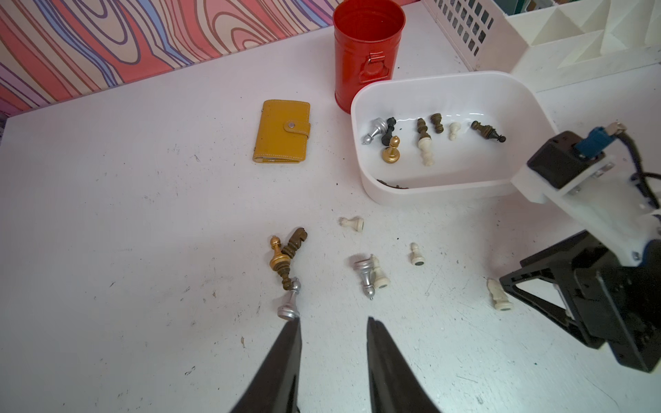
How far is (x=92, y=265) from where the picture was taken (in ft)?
0.98

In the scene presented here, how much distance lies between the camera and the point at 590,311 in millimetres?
168

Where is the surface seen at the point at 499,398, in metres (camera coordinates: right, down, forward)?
(0.168, 0.184, 0.231)

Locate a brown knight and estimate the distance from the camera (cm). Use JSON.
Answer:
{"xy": [297, 241], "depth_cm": 28.9}

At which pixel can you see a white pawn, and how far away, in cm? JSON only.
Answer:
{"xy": [352, 224], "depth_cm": 30.2}

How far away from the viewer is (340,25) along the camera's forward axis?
317 mm

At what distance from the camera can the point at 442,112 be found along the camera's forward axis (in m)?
0.36

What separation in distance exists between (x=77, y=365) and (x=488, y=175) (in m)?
0.55

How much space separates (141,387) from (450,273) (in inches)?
14.35

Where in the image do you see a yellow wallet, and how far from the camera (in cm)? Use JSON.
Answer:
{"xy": [283, 132], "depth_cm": 35.5}

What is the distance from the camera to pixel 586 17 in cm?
35.6

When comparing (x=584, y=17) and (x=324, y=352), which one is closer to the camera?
(x=324, y=352)

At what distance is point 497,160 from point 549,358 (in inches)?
9.13

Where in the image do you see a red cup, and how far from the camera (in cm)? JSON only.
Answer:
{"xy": [368, 54], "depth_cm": 29.4}

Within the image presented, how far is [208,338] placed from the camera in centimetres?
26.2

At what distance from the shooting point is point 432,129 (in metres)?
0.36

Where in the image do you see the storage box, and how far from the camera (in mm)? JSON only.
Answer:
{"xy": [444, 193], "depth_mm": 269}

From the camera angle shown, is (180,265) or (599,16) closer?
(180,265)

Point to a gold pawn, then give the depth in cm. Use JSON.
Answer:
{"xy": [278, 257], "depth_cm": 27.3}

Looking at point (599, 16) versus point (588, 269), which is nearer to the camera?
point (588, 269)

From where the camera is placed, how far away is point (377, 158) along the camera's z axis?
346 mm

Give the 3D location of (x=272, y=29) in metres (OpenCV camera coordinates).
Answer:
(-0.122, -0.337, 0.479)

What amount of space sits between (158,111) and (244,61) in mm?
178
